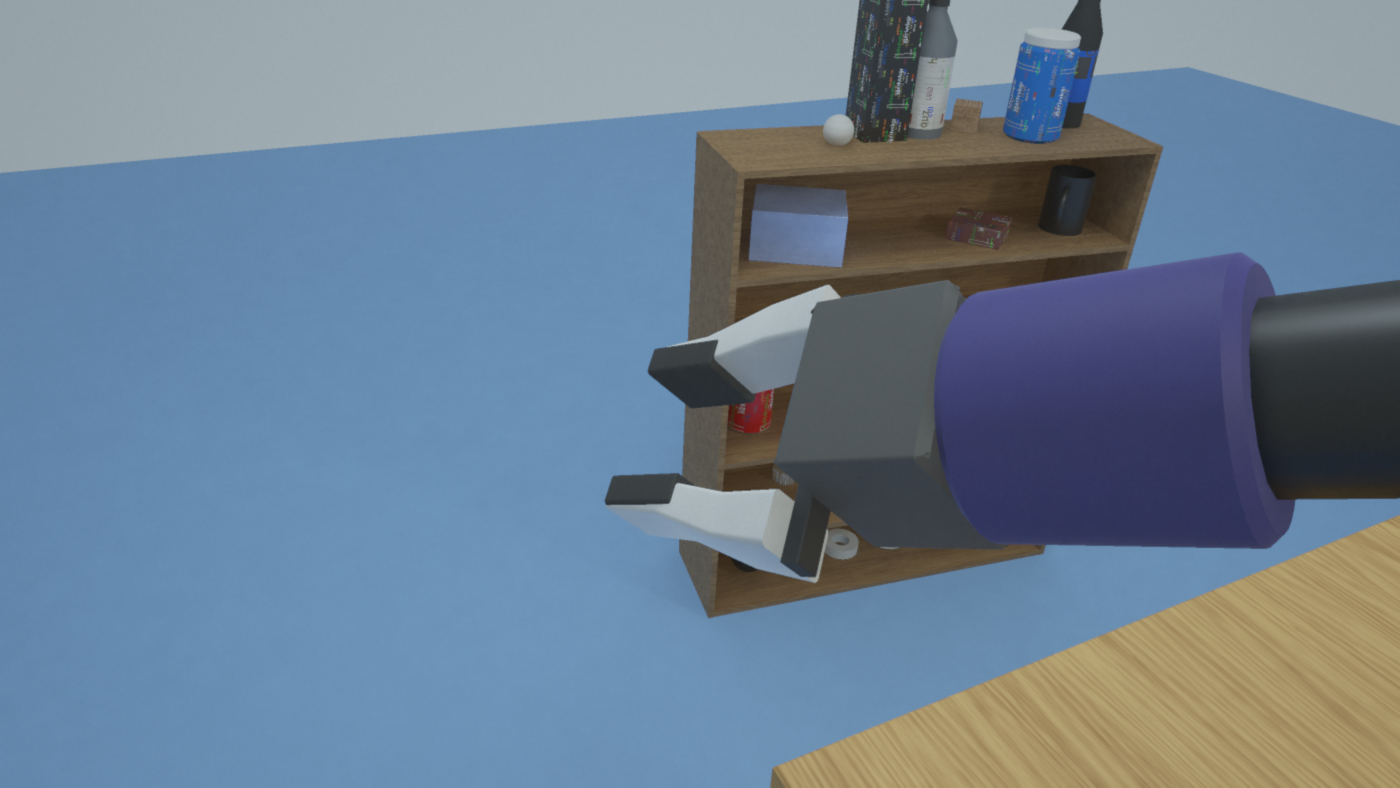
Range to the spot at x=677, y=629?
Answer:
1.64 m
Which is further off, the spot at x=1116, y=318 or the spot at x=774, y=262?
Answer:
the spot at x=774, y=262
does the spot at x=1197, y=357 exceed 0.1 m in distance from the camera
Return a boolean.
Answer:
true
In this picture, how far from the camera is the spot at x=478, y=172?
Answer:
3.56 m
